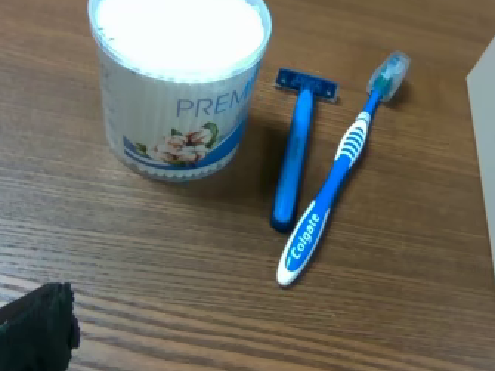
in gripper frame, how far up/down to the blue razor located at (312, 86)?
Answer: down: 3.4 cm
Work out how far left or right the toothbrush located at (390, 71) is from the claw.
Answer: right: 5.4 cm
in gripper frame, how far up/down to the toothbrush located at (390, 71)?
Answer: down: 2.9 cm
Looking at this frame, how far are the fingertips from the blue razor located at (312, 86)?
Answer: approx. 22.5 cm
